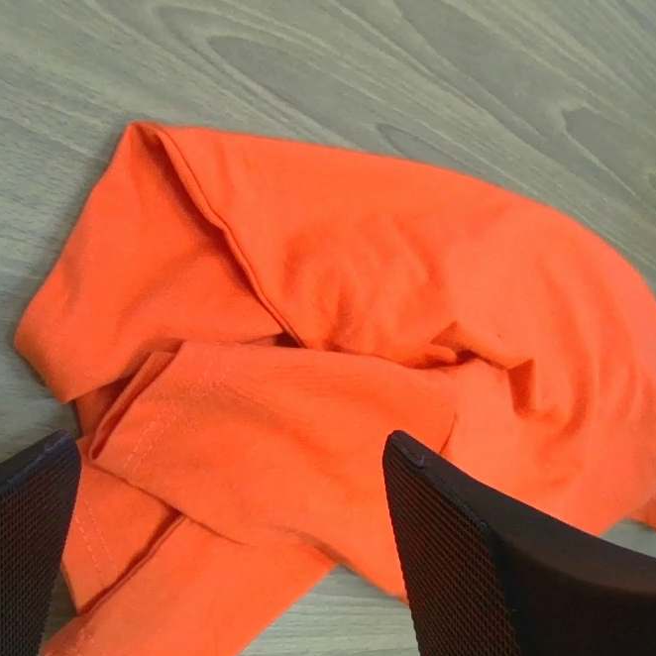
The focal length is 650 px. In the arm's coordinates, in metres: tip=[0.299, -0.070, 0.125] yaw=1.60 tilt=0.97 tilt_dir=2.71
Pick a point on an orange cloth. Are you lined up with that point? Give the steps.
Orange cloth: pixel (305, 298)
Going straight down, the gripper lands at: (85, 409)
Gap right in the picture ≈ 0.089 m
Gap up in the picture ≈ 0.041 m
Picture right, in the arm's axes = (cos(yaw), sin(yaw)) = (cos(1.60), sin(1.60)) = (-0.029, 1.000)
Picture up, in the arm's axes = (-sin(yaw), cos(yaw)) = (-1.000, -0.029)
Move = gap right · picture right + gap up · picture up = 0.089 · (-0.029, 1.000) + 0.041 · (-1.000, -0.029) = (-0.044, 0.088) m
Target = tip + move = (0.299, -0.070) + (-0.044, 0.088) = (0.255, 0.018) m
Distance to move = √((-0.044)² + 0.088²) = 0.098 m
Lined up (within 0.02 m)? 0.098 ≥ 0.02, so no
